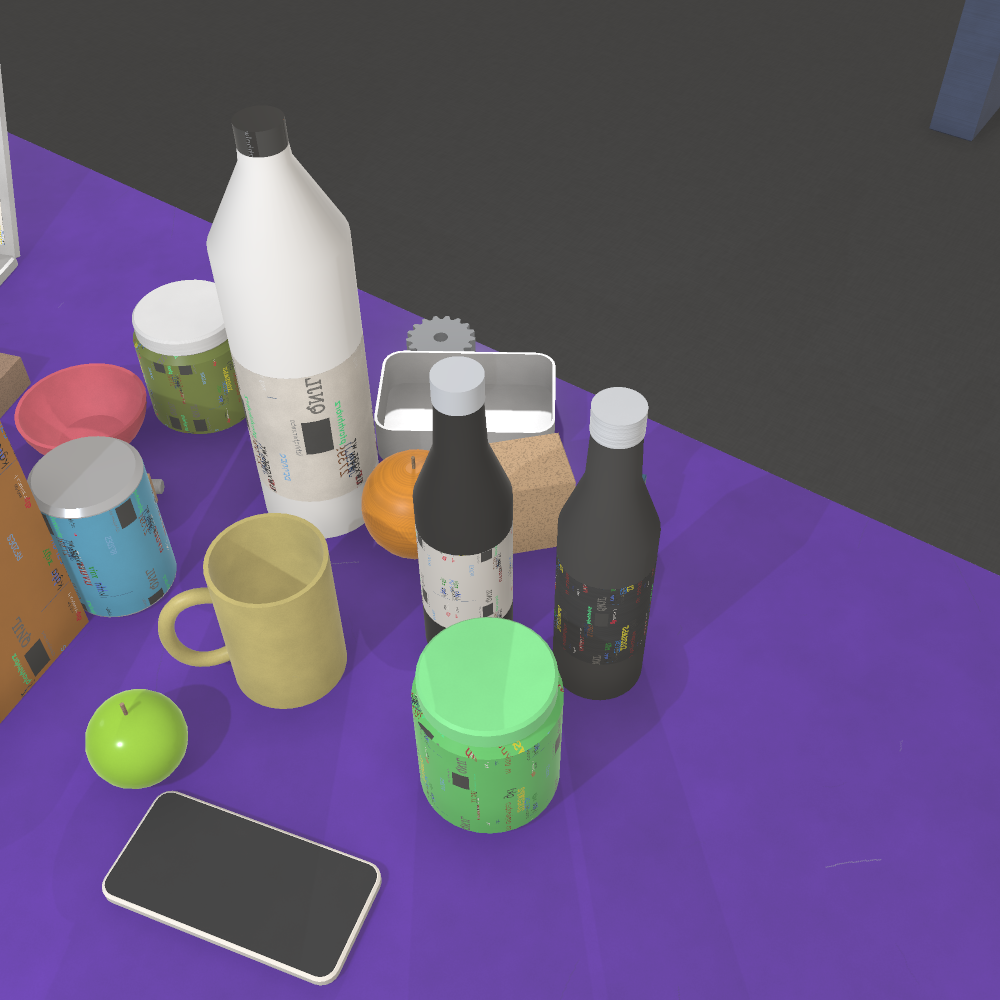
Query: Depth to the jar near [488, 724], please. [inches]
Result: 24.3 in.
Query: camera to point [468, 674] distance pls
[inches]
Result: 25.1 in.
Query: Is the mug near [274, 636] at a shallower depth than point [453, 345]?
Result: Yes.
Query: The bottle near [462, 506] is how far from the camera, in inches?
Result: 26.2 in.
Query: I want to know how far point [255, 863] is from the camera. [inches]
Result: 26.4 in.
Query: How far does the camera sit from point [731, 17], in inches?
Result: 111.0 in.
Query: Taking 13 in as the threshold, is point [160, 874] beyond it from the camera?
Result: Yes.
